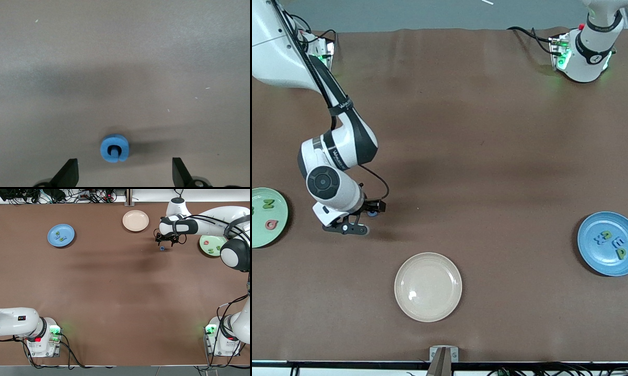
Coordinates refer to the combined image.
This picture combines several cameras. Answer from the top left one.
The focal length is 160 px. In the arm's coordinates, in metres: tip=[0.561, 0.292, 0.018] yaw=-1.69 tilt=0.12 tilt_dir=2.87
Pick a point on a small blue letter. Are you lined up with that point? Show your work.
Small blue letter: at (114, 147)
Where the gripper would land: (126, 152)
Gap right in the picture ≈ -0.013 m
Gap up in the picture ≈ 0.004 m
Picture right, in the arm's axes = (cos(yaw), sin(yaw)) = (cos(-1.69), sin(-1.69)) = (-0.119, -0.993)
Picture up, in the arm's axes = (-sin(yaw), cos(yaw)) = (0.993, -0.119)
Move = gap right × picture right + gap up × picture up = -0.013 × (-0.119, -0.993) + 0.004 × (0.993, -0.119) = (0.006, 0.012) m
New position = tip + move = (0.561, 0.292) + (0.006, 0.012) = (0.567, 0.304) m
Length of the move = √(0.006² + 0.012²) = 0.013 m
Lined up (within 0.02 m)? 0.013 < 0.02, so yes
